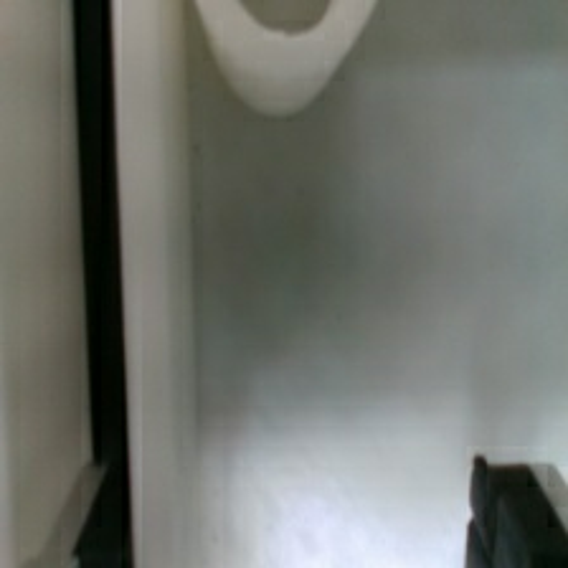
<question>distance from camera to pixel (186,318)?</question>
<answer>Roughly 8.9 cm</answer>
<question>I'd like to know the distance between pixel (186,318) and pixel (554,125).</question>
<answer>Roughly 8.7 cm</answer>
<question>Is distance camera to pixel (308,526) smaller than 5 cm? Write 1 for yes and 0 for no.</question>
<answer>0</answer>
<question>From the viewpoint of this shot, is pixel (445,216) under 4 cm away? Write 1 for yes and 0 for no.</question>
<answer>0</answer>
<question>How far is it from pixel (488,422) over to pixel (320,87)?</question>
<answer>Roughly 5.9 cm</answer>
